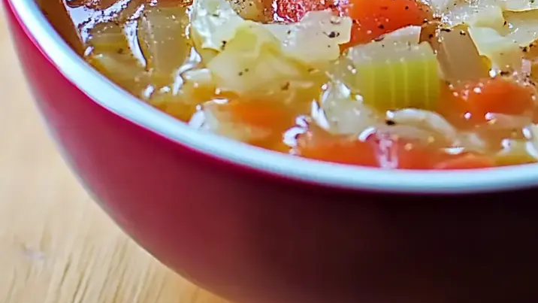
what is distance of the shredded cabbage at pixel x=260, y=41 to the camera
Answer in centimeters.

Depth: 33 cm.

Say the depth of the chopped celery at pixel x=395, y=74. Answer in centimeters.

Its depth is about 33 cm.

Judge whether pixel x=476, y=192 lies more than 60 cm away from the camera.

no

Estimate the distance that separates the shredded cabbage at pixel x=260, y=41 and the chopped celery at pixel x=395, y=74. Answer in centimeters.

Around 3 cm, point to point.

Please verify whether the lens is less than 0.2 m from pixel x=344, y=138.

no

